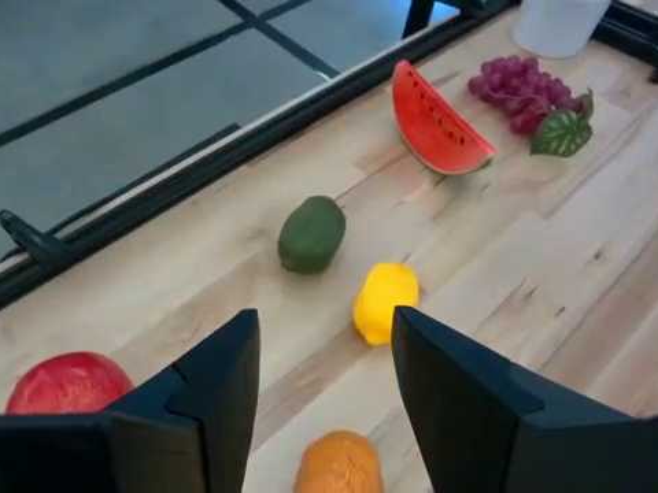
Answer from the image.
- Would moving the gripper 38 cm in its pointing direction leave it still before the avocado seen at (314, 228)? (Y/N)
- N.
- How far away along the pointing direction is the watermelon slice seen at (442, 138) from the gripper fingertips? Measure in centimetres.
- The watermelon slice seen at (442, 138) is 34.9 cm ahead.
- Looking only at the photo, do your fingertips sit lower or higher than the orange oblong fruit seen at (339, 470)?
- The fingertips are higher in the photo.
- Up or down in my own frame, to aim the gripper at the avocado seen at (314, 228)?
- In the gripper frame, pointing straight at the avocado seen at (314, 228) requires the gripper to move down.
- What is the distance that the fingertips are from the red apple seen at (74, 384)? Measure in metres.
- Close to 0.222 m.
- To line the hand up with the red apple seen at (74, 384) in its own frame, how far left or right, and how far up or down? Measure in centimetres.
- To center the red apple seen at (74, 384) on the tool axis, the gripper moves 13.9 cm to the left and 11.4 cm down.
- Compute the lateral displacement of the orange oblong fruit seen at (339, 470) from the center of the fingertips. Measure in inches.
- Roughly 0.9 in to the right for the orange oblong fruit seen at (339, 470).
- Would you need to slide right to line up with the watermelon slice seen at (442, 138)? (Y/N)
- Y.
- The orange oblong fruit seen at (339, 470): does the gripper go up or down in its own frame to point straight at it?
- To aim directly at the orange oblong fruit seen at (339, 470), the end effector must shift, in its own frame, down.
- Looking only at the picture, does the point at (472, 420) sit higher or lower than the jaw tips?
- The point at (472, 420) is lower in the picture.
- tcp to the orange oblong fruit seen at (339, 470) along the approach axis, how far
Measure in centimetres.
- Still 10.7 cm.
